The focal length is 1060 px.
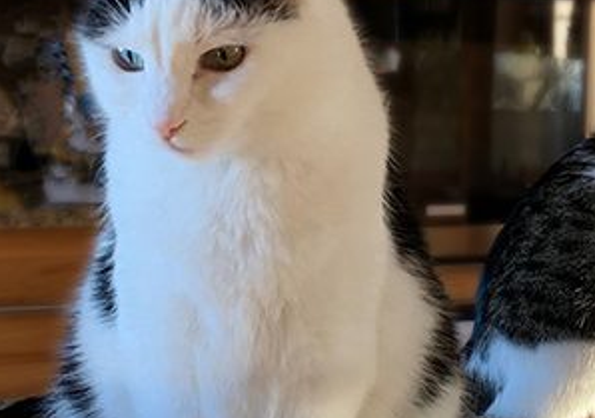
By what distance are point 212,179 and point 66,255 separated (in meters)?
1.48

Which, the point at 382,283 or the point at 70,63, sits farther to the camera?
the point at 70,63

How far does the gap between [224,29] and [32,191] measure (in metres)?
1.74

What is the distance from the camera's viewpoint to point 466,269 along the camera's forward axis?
227 cm

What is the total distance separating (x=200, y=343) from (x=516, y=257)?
0.63 meters

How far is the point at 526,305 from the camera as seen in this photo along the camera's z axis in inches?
47.3

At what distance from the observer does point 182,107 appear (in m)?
0.67

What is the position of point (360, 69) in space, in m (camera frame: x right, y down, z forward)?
(0.05, -0.10, 0.78)

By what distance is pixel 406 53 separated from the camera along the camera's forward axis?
7.46ft

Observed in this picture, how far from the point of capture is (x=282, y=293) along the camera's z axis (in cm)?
70

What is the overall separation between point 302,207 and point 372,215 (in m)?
0.07

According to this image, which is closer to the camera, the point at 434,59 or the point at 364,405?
the point at 364,405

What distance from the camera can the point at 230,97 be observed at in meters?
0.68

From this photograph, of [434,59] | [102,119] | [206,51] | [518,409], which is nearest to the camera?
[206,51]

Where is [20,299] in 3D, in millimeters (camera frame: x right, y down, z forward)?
(-531, 175, 2107)

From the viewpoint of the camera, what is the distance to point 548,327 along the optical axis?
45.9 inches

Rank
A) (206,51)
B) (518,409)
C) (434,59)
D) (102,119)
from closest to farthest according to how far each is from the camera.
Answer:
(206,51) < (102,119) < (518,409) < (434,59)

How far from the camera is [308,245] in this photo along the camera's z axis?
71 centimetres

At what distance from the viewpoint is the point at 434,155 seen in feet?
7.60

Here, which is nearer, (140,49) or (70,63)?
(140,49)

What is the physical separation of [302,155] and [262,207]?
0.15ft

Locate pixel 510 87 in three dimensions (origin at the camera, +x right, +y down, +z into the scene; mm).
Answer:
(472, -271, 2347)

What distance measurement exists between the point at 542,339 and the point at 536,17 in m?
1.32
